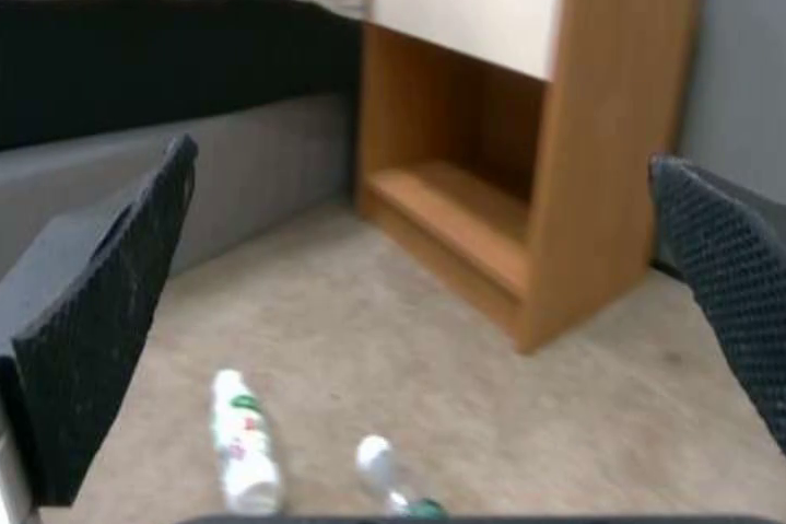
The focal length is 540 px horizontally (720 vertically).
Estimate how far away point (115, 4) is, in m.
0.648
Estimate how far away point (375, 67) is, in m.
0.914
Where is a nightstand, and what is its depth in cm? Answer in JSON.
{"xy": [531, 18], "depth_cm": 62.4}
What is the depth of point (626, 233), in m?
0.800
